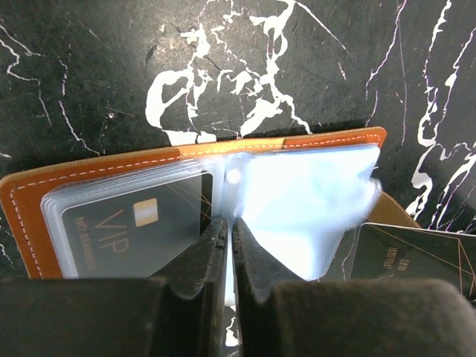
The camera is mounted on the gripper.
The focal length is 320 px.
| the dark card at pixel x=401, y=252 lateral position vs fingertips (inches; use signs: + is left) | -3.0 |
